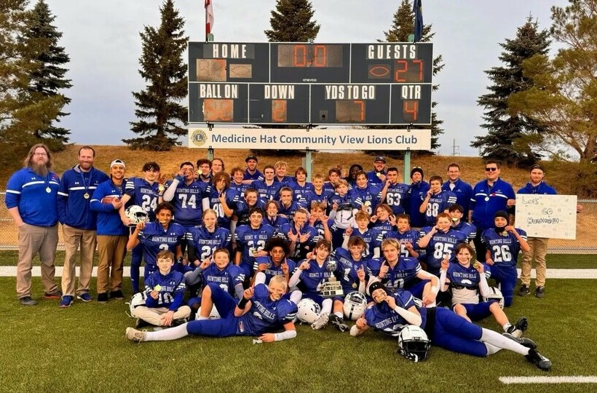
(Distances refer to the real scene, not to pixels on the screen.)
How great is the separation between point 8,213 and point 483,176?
61.8 ft

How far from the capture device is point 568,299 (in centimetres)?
564

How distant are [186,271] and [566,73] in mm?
16359

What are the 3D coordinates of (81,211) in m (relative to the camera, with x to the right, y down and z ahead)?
(-2.66, 0.18, 5.19)

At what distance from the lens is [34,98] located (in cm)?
2039

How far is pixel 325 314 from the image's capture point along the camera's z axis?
4.47 meters

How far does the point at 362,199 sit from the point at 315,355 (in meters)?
2.77

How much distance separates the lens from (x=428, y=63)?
32.4 feet

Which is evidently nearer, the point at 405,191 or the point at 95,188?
the point at 95,188

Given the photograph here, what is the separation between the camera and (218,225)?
5.62 meters

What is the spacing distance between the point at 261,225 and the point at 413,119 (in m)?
6.17

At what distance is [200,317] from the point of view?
14.0 feet

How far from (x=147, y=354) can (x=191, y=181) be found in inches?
104

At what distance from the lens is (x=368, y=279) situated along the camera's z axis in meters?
4.81

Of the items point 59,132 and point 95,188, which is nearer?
point 95,188

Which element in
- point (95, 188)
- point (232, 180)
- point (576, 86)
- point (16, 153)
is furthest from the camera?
point (16, 153)

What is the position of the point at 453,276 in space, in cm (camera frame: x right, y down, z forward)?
(172, 88, 468)

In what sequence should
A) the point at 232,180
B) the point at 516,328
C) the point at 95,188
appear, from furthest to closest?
the point at 232,180, the point at 95,188, the point at 516,328

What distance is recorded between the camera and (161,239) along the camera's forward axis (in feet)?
16.7

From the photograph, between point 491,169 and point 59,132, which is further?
point 59,132

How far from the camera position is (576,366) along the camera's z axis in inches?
139

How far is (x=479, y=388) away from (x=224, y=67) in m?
8.76

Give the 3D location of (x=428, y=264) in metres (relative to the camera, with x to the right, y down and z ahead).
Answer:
(1.65, 0.86, 5.37)
